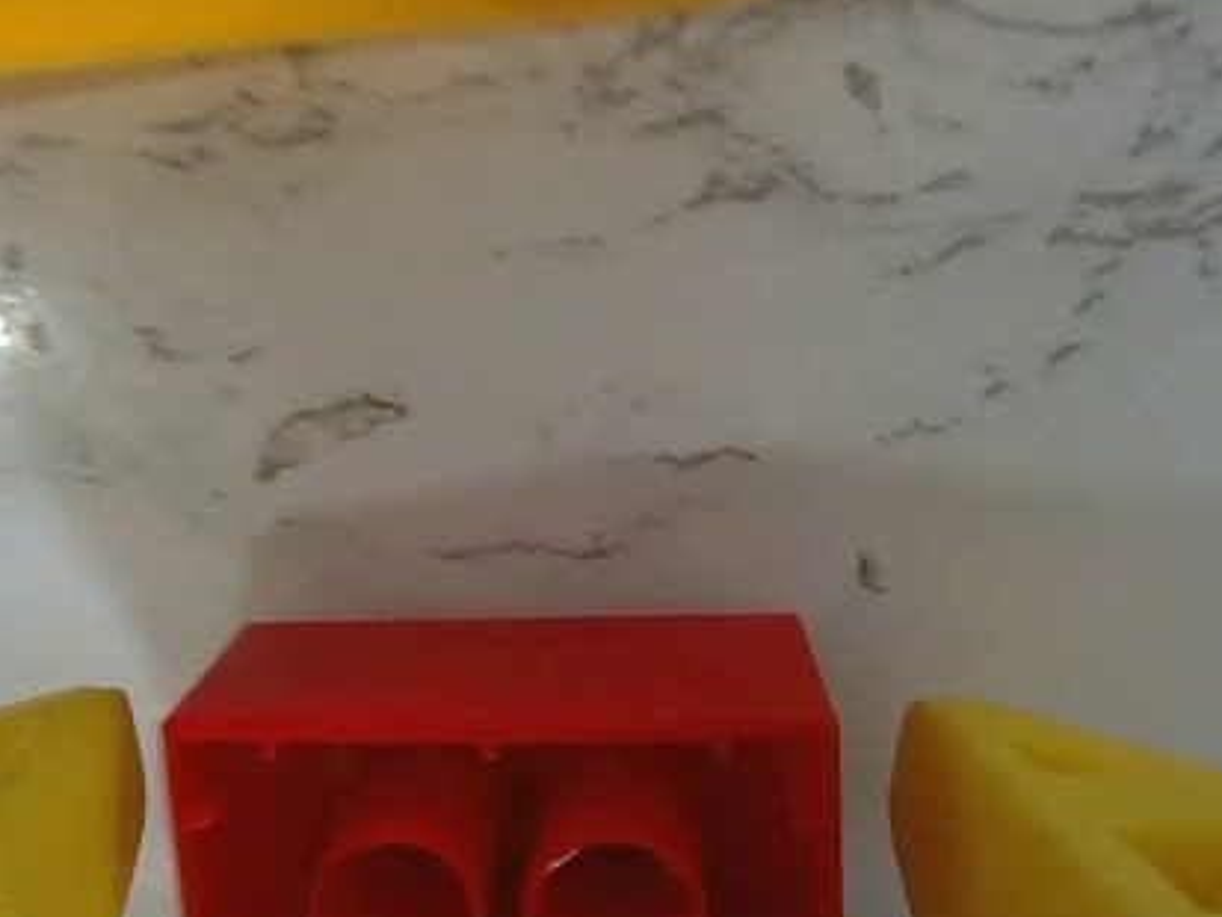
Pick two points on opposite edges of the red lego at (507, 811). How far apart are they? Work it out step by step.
True size ≈ 5.0 cm
Edges: (173, 811), (838, 811)
Size in pixels = 838 - 173 = 665 px
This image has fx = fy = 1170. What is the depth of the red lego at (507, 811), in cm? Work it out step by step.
Distance = focal length * true size / size in pixels = 1170 * 5.0 / 665 = 8.8 cm
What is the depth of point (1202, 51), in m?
0.092
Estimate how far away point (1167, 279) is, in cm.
9.4
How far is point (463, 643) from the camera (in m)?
0.099
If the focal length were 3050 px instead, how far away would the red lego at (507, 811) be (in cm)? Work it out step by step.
Distance = focal length * true size / size in pixels = 3050 * 5.0 / 665 = 22.9 cm
